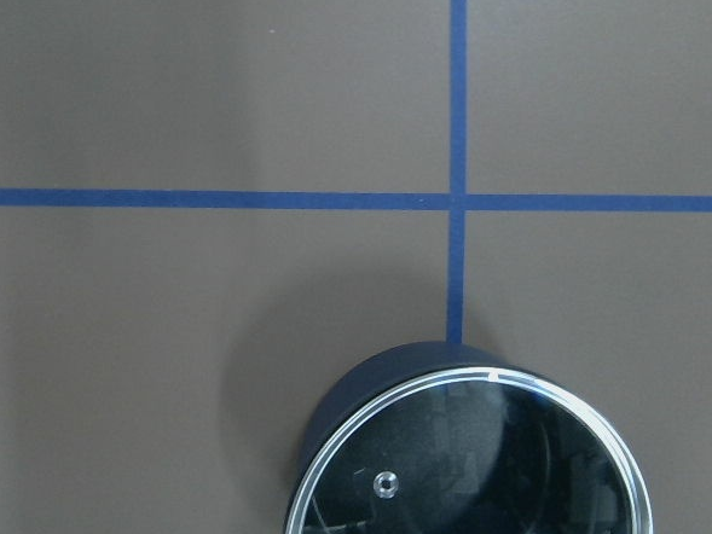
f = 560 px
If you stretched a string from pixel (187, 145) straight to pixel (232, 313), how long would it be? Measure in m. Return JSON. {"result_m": 0.102}
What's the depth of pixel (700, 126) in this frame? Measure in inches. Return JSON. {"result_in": 13.9}
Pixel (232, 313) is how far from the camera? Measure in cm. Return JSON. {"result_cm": 33.4}
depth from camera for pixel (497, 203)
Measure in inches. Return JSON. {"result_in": 13.5}
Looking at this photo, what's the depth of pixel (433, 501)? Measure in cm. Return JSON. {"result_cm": 33.1}
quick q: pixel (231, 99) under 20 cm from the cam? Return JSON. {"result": false}
